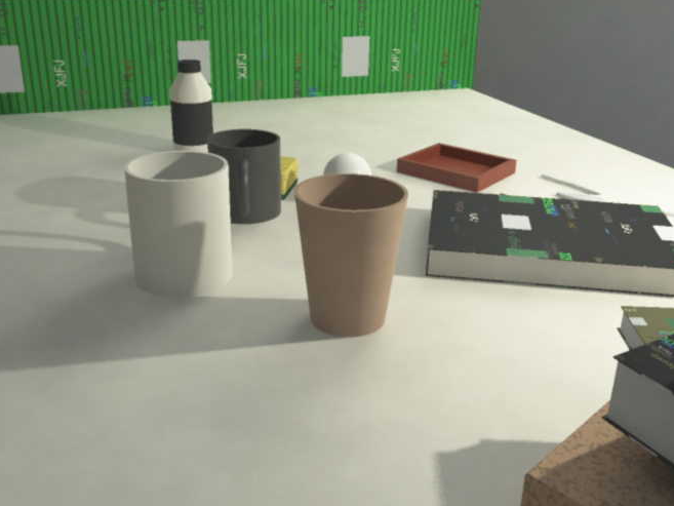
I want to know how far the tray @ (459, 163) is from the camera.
Approx. 98.2 cm
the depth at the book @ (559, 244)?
Approx. 67.5 cm
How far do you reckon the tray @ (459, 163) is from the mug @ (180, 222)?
Approx. 49.1 cm
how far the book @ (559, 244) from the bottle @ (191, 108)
Approx. 52.6 cm
